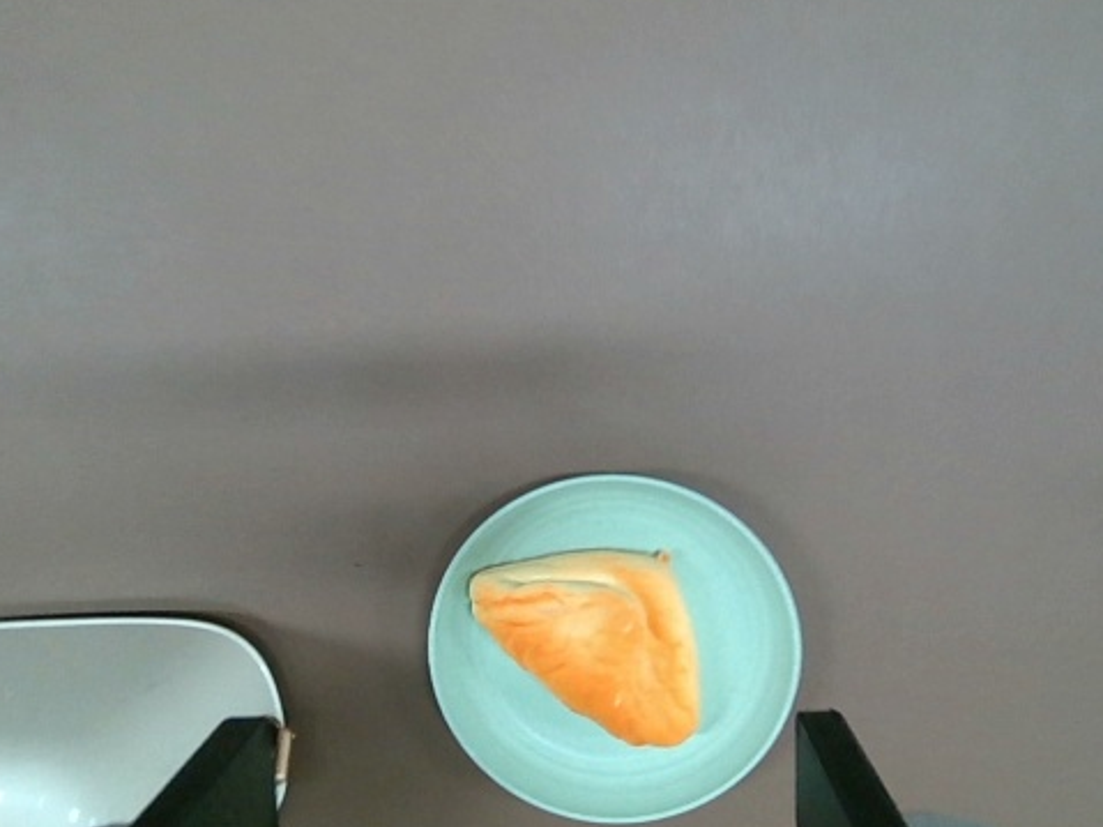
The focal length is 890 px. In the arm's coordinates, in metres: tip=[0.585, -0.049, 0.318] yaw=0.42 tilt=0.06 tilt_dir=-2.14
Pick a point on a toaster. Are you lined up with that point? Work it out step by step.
Toaster: at (74, 719)
Spot straight below the gripper: (615, 409)
Gap right in the image ≈ -0.238 m
Gap up in the image ≈ -0.118 m
Image right, in the arm's axes = (cos(yaw), sin(yaw)) = (cos(0.42), sin(0.42)) = (0.913, 0.408)
Image up, in the arm's axes = (-sin(yaw), cos(yaw)) = (-0.408, 0.913)
Move = gap right * image right + gap up * image up = -0.238 * (0.913, 0.408) + (-0.118) * (-0.408, 0.913) = (-0.169, -0.205) m
Target = tip + move = (0.585, -0.049) + (-0.169, -0.205) = (0.416, -0.254) m
Length of the move = sqrt((-0.169)^2 + (-0.205)^2) = 0.266 m
Lined up (within 0.02 m)? 0.266 >= 0.02, so no
